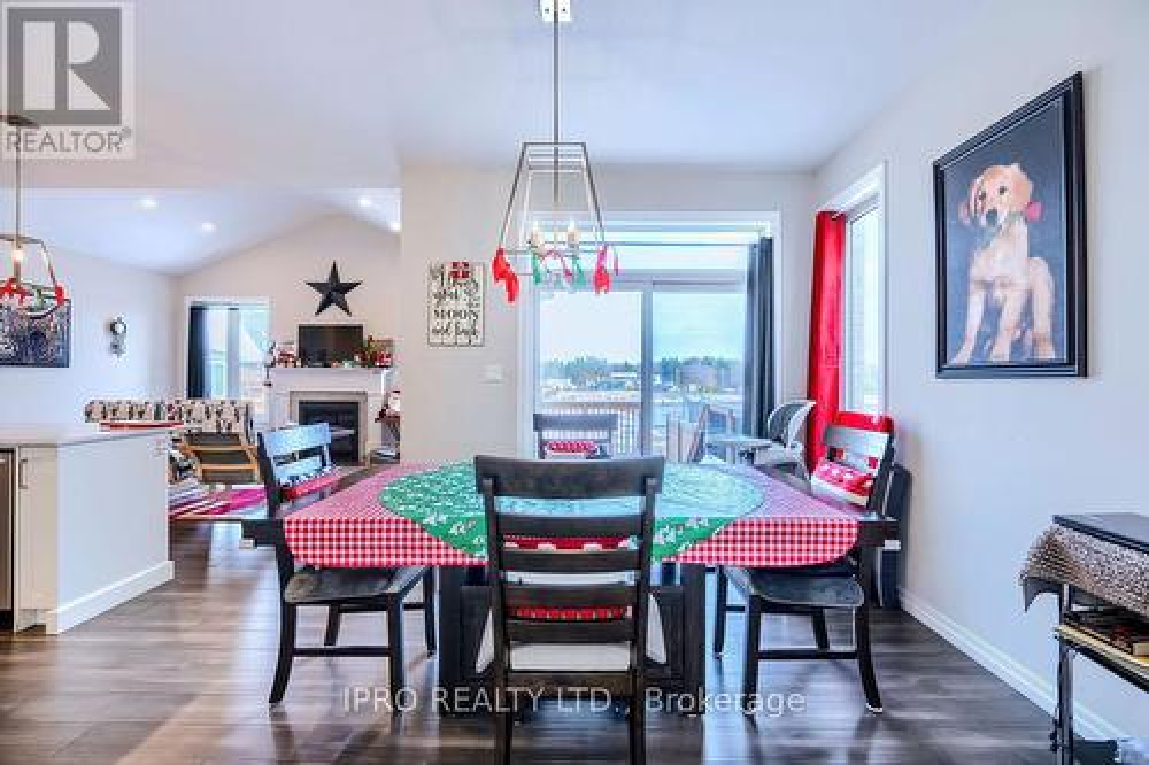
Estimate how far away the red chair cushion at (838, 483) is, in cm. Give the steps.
Edges: (811, 474), (870, 493)
Real size ≈ 24.8 cm
Apparent size = √((870 − 811)² + (493 − 474)²) = 62 px
Focal length ≈ 640 px
Depth = focal length × real size / apparent size = 640 × 24.8 / 62 = 256.0 cm
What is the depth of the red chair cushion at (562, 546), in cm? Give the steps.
Edges: (504, 542), (631, 542)
Real size ≈ 31.9 cm
Apparent size = 631 − 504 = 127 px
Depth = focal length × real size / apparent size = 640 × 31.9 / 127 = 160.8 cm
